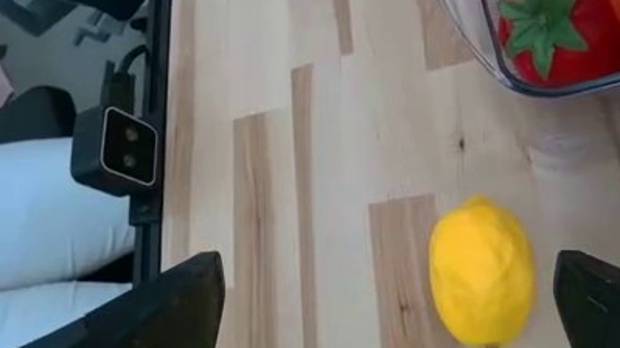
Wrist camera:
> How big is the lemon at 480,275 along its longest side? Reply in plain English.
The real-world length of the lemon at 480,275 comes to approximately 0.068 meters.
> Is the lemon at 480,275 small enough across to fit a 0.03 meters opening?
Nope.
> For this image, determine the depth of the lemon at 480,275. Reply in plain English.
The lemon at 480,275 is at a depth of 0.210 meters.
